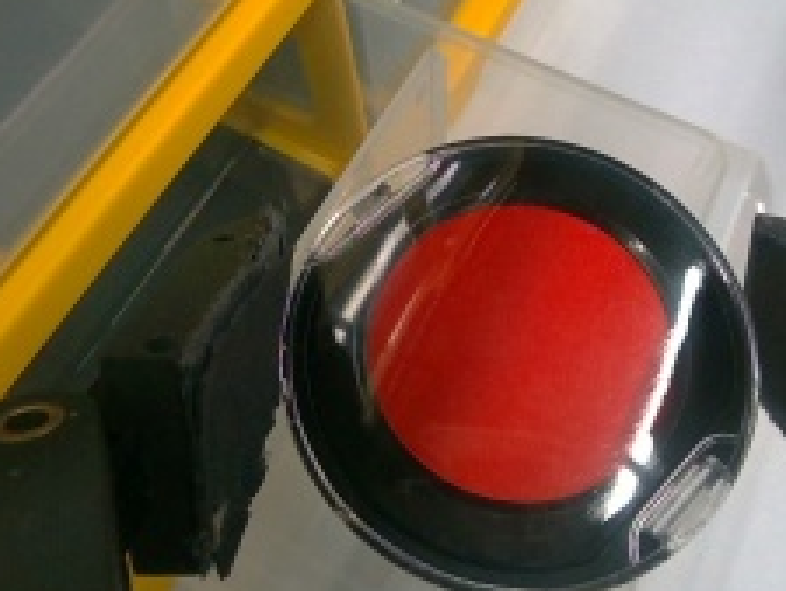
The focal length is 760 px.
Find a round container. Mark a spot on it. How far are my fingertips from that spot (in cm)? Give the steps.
Where the fingertips would meet: pixel (515, 271), depth ≈ 11.4 cm
Round container: pixel (522, 361), depth ≈ 8.5 cm
Forward = object depth − fingertip depth = 8.5 − 11.4 = -2.9 cm
Right of the fingertips ≈ -0.2 cm
Down from the fingertips ≈ 0.8 cm
Total distance = √(forward² + right² + down²) = √((-2.9)² + (-0.2)² + 0.8²) = 3.0 cm
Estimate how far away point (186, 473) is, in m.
0.07
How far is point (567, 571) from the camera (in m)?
0.08
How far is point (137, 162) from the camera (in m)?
0.14
